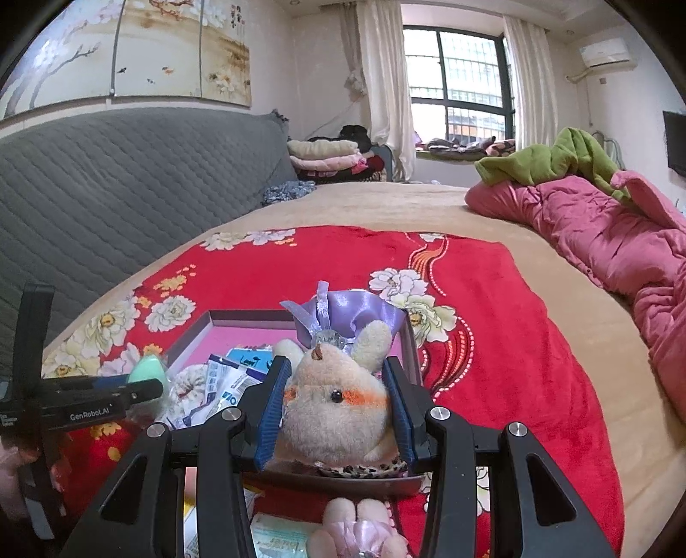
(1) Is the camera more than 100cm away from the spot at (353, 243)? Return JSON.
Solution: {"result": false}
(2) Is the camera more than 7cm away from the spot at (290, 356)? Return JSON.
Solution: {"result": true}
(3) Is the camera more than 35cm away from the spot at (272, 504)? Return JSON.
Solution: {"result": false}
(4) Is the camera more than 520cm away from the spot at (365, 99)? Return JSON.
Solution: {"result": false}
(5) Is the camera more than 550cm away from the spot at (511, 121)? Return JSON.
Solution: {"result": false}
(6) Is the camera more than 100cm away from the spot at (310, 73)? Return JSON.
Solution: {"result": true}
